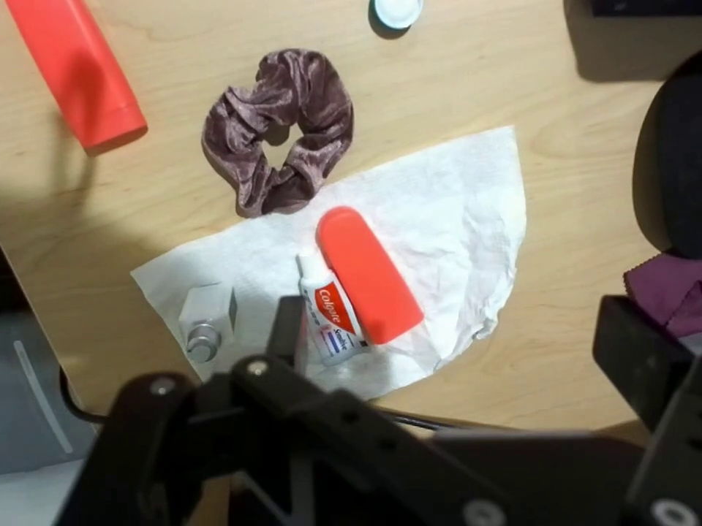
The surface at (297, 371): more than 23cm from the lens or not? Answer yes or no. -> No.
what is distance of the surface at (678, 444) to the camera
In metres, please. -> Close to 0.085m.
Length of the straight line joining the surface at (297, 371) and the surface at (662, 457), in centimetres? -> I'd say 7.5cm.
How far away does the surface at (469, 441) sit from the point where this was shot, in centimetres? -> It's roughly 9.7cm from the lens.
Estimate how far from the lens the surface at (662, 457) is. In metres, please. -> 0.081m or so.
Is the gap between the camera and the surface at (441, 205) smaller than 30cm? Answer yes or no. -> No.
